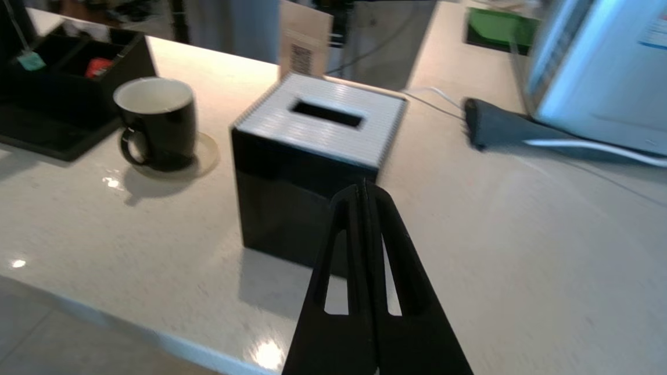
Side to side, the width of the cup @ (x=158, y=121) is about 81 millimeters.
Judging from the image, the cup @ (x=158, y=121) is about 117 millimeters long.
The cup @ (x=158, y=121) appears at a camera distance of 433 millimeters.
